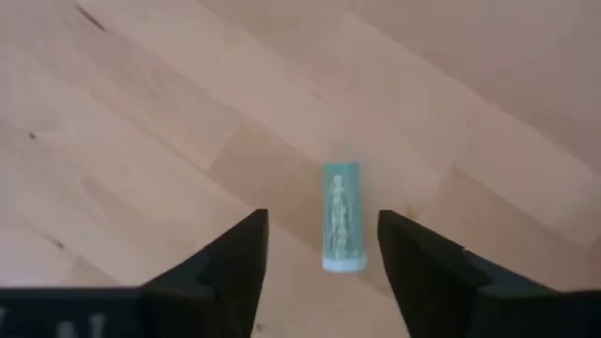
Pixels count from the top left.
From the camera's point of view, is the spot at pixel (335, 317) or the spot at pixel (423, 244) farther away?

The spot at pixel (335, 317).

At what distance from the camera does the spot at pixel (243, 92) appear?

0.199 meters.

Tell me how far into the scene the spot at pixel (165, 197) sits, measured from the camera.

0.203 meters.

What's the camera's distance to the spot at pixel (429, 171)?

0.195 meters.

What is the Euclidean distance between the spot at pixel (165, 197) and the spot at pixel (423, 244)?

0.177 meters.

